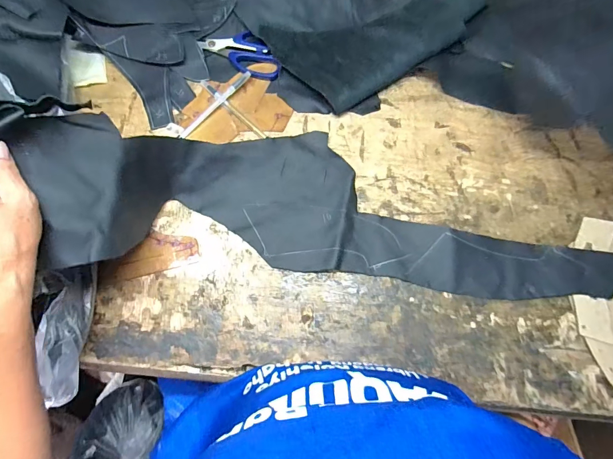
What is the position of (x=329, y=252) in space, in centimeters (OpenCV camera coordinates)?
(2.6, 2.6, 44.4)

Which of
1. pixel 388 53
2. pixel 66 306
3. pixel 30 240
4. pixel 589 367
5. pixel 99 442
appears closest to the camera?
pixel 30 240

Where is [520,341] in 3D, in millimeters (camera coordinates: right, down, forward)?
(238, 125, 435)

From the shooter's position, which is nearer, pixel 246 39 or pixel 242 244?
pixel 242 244

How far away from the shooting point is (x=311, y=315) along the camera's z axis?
1.425ft

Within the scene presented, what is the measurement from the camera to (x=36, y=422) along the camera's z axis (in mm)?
281

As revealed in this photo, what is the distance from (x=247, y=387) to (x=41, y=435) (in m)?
0.185

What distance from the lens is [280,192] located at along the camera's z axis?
47.2 centimetres

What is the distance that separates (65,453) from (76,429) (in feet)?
0.194

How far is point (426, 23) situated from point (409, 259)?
12.52 inches

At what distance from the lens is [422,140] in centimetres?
50.1

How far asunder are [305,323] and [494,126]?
0.365 m

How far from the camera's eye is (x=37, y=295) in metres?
0.348

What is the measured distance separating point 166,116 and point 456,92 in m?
0.415

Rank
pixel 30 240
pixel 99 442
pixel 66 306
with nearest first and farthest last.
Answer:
pixel 30 240
pixel 66 306
pixel 99 442

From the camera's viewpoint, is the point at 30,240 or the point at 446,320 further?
the point at 446,320

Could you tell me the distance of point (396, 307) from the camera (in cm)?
44.0

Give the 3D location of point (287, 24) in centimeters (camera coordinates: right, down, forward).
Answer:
(-2.9, -30.0, 52.3)

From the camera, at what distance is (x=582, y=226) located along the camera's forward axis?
18.59 inches

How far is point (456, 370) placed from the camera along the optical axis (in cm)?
42.5

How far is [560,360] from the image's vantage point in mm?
432

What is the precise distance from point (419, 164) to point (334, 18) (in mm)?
254

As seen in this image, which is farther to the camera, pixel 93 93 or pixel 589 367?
pixel 93 93
